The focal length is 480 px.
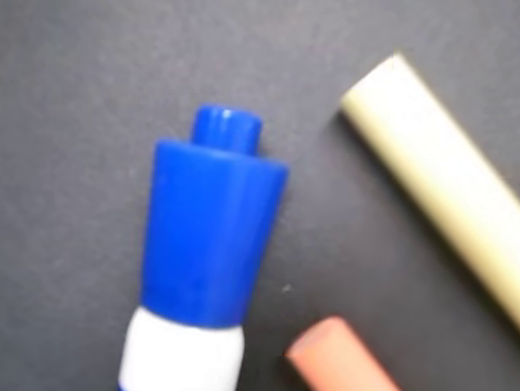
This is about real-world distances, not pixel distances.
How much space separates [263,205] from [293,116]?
20 mm

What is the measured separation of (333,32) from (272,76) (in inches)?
0.41

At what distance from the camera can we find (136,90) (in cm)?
7.7

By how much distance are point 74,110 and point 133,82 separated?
1.1cm

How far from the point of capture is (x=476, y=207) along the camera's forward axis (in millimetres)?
70

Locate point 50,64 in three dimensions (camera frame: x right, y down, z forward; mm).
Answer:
(-33, -21, 77)

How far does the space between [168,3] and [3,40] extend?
0.090ft

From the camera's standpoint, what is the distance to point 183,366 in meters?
0.062

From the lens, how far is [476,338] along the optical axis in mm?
79

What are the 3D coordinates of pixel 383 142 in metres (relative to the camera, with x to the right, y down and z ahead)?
(0.017, -0.007, 0.072)

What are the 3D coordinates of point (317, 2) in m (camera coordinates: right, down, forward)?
(0.008, -0.028, 0.075)

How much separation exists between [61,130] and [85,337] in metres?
0.036

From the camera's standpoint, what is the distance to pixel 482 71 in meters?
0.075

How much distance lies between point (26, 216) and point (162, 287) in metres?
0.033

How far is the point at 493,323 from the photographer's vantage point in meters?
0.079

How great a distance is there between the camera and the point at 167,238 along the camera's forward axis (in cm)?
6.1

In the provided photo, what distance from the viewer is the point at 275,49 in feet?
0.249

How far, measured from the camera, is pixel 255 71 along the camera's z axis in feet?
0.250
